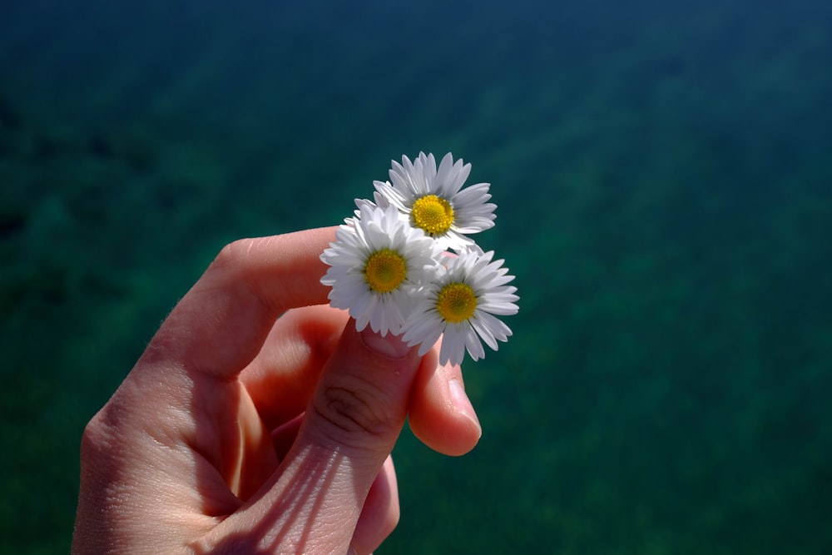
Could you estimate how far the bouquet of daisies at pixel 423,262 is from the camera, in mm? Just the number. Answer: 226
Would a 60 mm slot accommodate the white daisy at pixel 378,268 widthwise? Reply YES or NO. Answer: YES
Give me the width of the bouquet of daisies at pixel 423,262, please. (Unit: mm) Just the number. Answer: 44
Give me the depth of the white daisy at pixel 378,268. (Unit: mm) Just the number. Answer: 227
